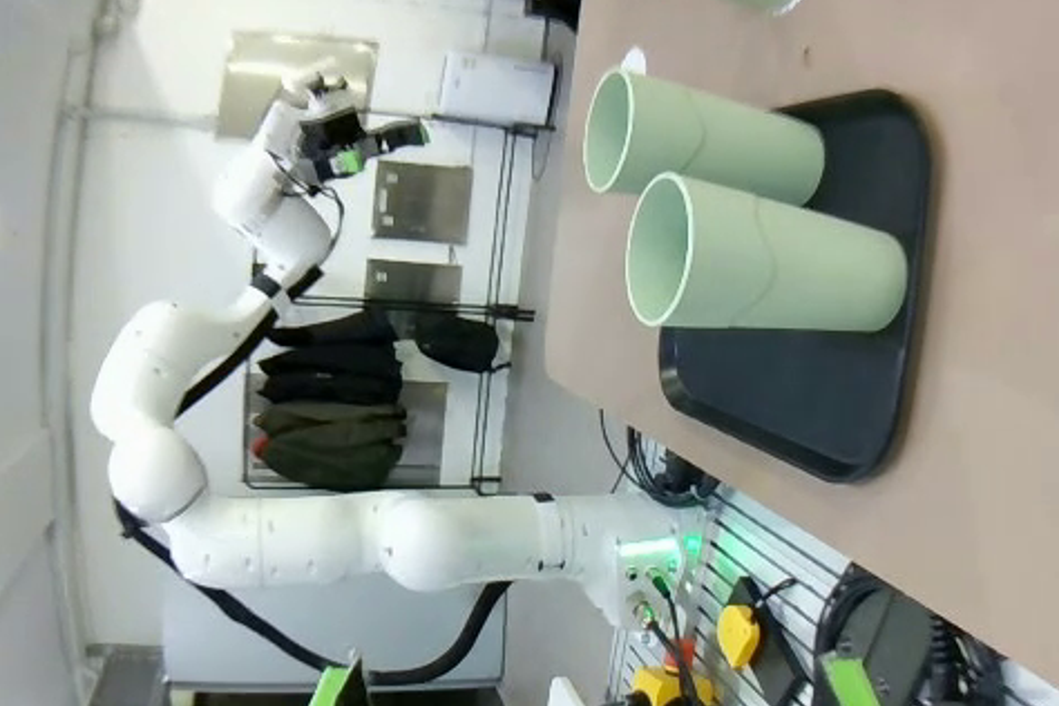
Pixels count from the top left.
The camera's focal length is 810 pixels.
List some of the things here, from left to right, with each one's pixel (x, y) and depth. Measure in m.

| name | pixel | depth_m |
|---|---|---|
| black jacket | [318, 445] | 3.978 |
| light green cup | [640, 128] | 0.486 |
| light green cup | [700, 253] | 0.409 |
| black tray | [829, 405] | 0.545 |

